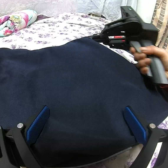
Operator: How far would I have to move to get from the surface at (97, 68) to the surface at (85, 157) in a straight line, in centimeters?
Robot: 12.4
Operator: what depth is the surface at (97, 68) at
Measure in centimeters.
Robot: 14.2
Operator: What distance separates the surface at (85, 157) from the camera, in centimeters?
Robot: 6.6
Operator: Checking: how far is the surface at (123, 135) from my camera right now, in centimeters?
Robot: 8.2
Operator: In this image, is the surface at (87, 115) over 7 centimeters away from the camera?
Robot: yes
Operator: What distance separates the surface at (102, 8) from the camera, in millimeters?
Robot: 590
